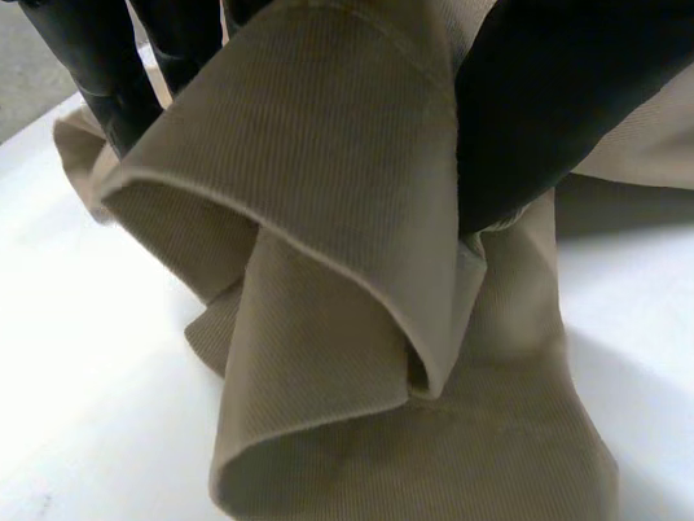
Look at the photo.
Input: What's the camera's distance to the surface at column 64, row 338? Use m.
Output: Roughly 0.227 metres from the viewpoint.
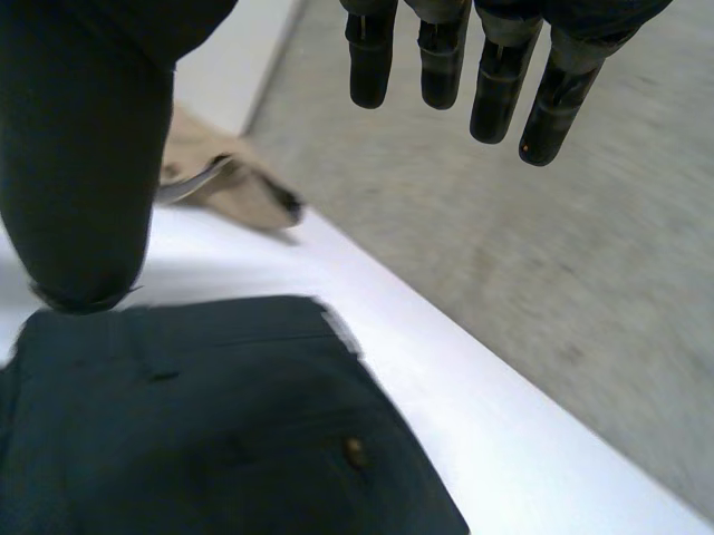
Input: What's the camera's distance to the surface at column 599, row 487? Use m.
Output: Roughly 0.478 metres from the viewpoint.
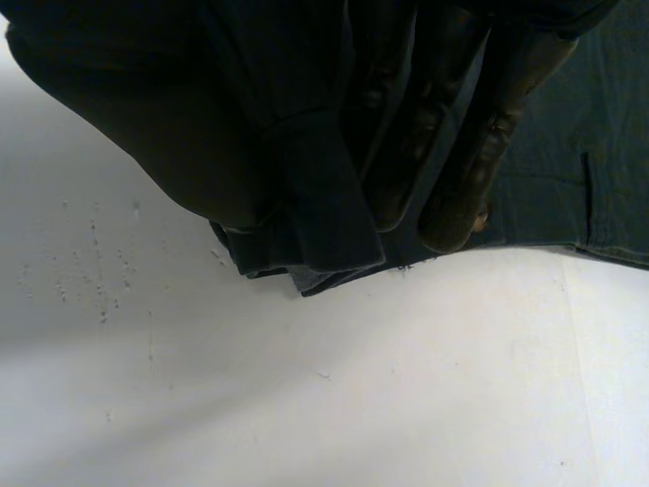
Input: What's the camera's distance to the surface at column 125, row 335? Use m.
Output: Roughly 0.128 metres from the viewpoint.
